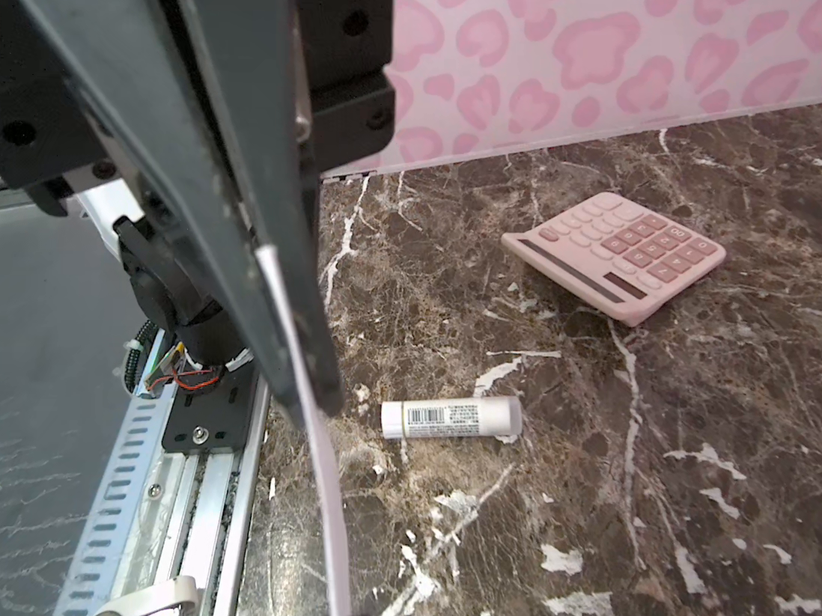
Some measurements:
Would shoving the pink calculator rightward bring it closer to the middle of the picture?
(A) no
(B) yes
(A) no
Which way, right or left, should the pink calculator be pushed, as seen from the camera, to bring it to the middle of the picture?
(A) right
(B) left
(B) left
